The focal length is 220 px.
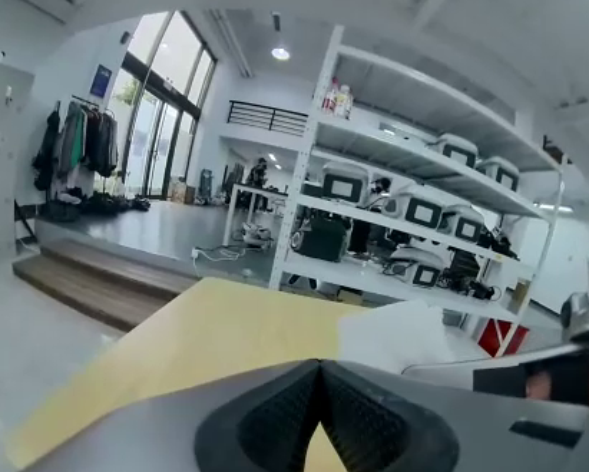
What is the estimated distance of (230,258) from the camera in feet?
6.83

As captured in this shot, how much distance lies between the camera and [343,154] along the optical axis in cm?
157.6

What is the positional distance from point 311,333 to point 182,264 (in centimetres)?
165.2

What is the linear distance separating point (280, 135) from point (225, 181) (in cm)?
229.6

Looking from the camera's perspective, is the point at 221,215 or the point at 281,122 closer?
the point at 221,215

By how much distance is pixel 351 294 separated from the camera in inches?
47.72

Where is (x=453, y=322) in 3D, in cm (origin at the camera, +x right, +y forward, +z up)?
(169.1, 184.0, -90.2)

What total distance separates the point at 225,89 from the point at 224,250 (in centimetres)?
600.1

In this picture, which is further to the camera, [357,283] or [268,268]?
[268,268]

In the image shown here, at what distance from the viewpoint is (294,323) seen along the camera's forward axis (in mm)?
458

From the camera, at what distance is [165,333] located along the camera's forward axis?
0.34 m

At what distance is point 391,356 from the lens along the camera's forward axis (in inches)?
5.12

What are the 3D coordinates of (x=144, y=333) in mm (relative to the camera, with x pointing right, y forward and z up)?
(-266, 318, -163)

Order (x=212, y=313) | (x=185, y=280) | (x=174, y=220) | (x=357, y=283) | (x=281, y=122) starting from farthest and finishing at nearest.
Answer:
1. (x=281, y=122)
2. (x=174, y=220)
3. (x=185, y=280)
4. (x=357, y=283)
5. (x=212, y=313)

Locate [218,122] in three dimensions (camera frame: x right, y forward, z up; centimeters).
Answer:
(-232.6, 613.9, 344.6)

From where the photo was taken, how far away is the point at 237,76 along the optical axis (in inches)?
242.77

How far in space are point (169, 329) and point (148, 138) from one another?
17.250 ft

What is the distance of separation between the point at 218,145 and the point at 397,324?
739.4 cm

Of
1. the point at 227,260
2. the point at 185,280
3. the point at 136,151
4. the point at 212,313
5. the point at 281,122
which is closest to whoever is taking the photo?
the point at 212,313

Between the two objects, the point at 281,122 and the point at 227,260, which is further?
the point at 281,122

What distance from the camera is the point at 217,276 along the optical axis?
5.543 ft

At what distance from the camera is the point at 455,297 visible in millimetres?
1273

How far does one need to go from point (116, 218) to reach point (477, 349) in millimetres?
4451
